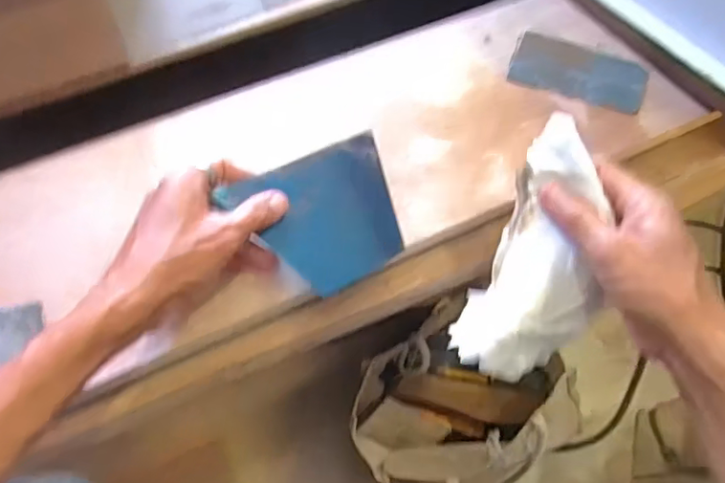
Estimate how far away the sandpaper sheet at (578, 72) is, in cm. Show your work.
Opposite edges: (512, 54), (646, 91)
Physical size: about 12.9 cm
Apparent size = sqrt((646 - 512)^2 + (91 - 54)^2) = 139 px
Focal length: about 560 px
Depth = focal length * physical size / apparent size = 560 * 12.9 / 139 = 52.0 cm
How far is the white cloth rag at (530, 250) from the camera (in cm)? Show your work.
Opposite edges: (572, 117), (463, 364)
Physical size: about 18.9 cm
Apparent size = sqrt((572 - 463)^2 + (364 - 117)^2) = 270 px
Depth = focal length * physical size / apparent size = 560 * 18.9 / 270 = 39.2 cm
